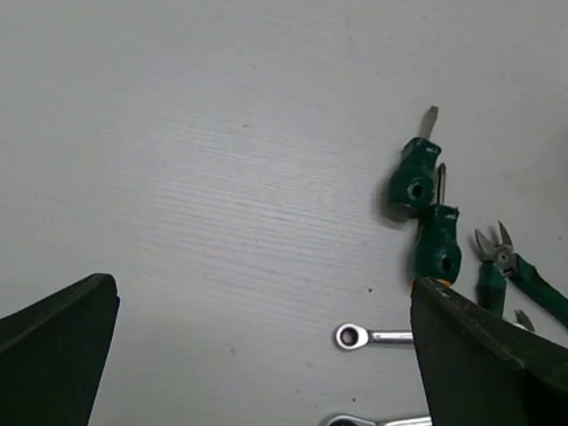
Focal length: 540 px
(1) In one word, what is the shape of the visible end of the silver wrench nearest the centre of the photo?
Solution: Ring
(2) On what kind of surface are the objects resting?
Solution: The objects are resting on a flat, pale grey or white surface.
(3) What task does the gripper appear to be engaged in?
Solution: Picking up or sorting hand tools
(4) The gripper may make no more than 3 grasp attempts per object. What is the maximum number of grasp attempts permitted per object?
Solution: 3 attempts
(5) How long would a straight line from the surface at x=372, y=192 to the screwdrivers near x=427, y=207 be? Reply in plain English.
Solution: A string stretched from the surface at x=372, y=192 to the screwdrivers near x=427, y=207 would measure 1.7 inches.
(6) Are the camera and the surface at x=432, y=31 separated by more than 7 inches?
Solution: yes
